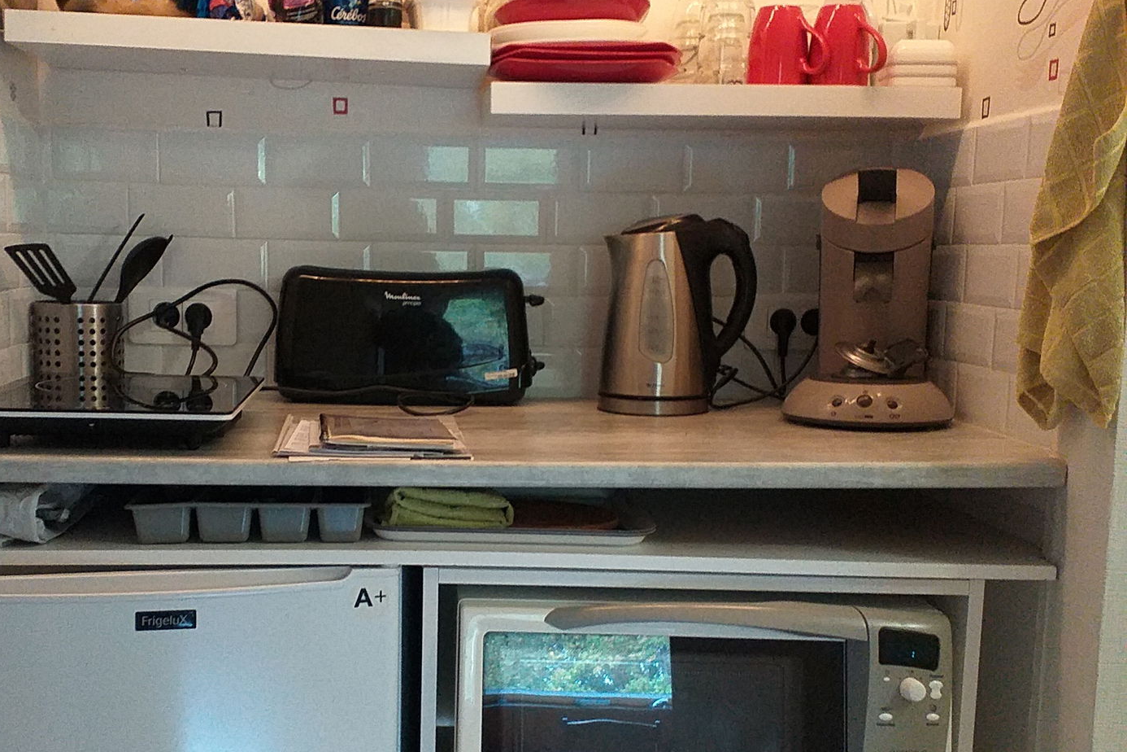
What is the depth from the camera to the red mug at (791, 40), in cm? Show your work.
Edges: (748, 51), (826, 52)
True size parallel to the image plane: about 10.2 cm
Size in pixels = sqrt((826 - 748)^2 + (52 - 51)^2) = 78 px
Focal length: about 1300 px
Distance from the camera = focal length * true size / size in pixels = 1300 * 10.2 / 78 = 170.0 cm
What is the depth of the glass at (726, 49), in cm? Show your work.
Edges: (723, 15), (723, 84)
True size parallel to the image plane: about 9.3 cm
Size in pixels = 84 - 15 = 69 px
Distance from the camera = focal length * true size / size in pixels = 1300 * 9.3 / 69 = 175.2 cm
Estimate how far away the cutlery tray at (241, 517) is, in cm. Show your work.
Edges: (133, 522), (363, 522)
True size parallel to the image plane: about 27.6 cm
Size in pixels = 363 - 133 = 230 px
Distance from the camera = focal length * true size / size in pixels = 1300 * 27.6 / 230 = 156.0 cm
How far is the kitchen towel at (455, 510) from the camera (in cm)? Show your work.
Edges: (384, 508), (513, 510)
True size parallel to the image plane: about 15.0 cm
Size in pixels = sqrt((513 - 384)^2 + (510 - 508)^2) = 129 px
Distance from the camera = focal length * true size / size in pixels = 1300 * 15.0 / 129 = 151.2 cm
